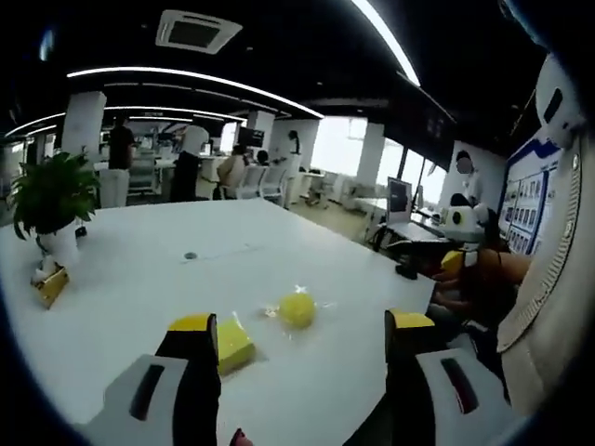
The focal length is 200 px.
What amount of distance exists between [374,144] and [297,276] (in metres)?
5.044

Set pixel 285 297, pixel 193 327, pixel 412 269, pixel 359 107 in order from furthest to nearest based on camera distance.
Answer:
pixel 359 107 > pixel 412 269 > pixel 285 297 > pixel 193 327

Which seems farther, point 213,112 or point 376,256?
point 213,112

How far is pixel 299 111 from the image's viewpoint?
578.4 cm

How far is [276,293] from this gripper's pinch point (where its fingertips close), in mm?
376

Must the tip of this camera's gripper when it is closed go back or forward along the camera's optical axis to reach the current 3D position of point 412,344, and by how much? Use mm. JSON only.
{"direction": "back", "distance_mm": 59}

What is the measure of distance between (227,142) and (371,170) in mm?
5178

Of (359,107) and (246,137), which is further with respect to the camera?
(359,107)

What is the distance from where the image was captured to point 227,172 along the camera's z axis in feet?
8.039

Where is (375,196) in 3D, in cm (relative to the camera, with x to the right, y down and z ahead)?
(177.9, -64.8, 449.6)

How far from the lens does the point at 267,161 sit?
10.297ft

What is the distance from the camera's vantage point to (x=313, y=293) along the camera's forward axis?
50.2 cm

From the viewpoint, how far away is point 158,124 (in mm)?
4391

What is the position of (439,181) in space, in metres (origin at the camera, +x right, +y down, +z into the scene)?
(3.156, -0.955, 3.632)

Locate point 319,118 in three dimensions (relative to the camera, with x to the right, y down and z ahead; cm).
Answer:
(56.8, -333.5, 561.6)

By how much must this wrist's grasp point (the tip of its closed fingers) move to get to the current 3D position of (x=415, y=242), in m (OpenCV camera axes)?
(0.202, -0.016, 0.180)

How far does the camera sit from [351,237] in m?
3.230

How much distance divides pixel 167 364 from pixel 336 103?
5.156 meters

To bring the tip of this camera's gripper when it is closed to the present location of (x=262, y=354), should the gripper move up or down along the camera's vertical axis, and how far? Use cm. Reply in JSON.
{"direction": "down", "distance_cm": 18.6}

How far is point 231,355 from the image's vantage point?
9.42 inches

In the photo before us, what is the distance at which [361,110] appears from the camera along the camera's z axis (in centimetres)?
423.8

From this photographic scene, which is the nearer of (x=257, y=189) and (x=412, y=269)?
(x=412, y=269)

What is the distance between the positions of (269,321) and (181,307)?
0.195 meters

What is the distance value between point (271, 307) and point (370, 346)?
0.241 metres

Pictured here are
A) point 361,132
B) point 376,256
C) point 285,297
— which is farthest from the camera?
point 361,132

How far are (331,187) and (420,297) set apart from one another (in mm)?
4492

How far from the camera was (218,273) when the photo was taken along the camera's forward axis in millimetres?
491
